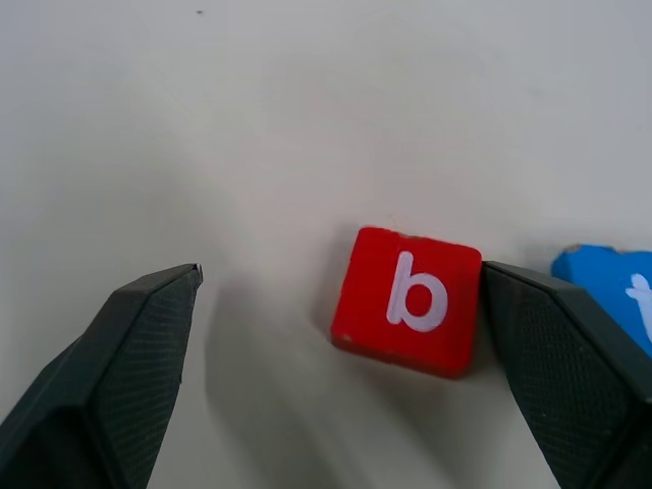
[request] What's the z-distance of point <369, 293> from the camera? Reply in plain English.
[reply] Measured from the camera, point <369, 293> is 3.9in away.
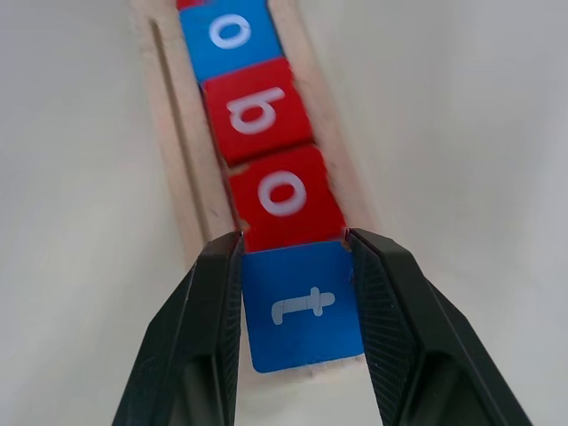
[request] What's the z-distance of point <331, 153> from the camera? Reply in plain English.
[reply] Measured from the camera, point <331, 153> is 4.9in away.
